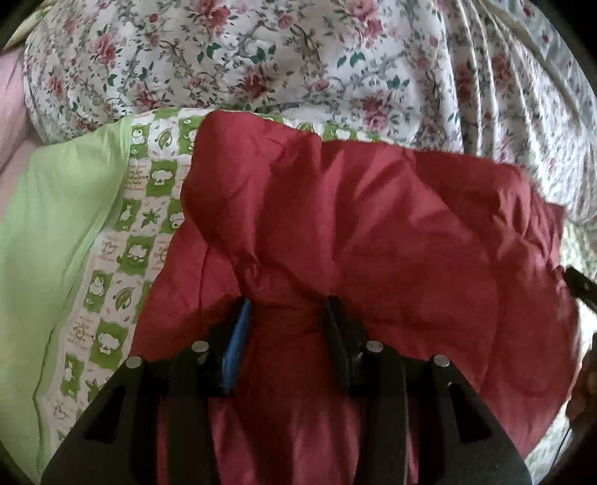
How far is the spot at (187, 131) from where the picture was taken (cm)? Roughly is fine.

22 cm.

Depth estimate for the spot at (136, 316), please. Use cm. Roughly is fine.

16 cm.

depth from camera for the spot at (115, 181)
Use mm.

224 mm.

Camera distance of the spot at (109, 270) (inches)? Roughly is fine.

7 in.

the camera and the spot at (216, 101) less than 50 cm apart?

Yes.

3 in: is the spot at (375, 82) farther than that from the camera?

Yes.

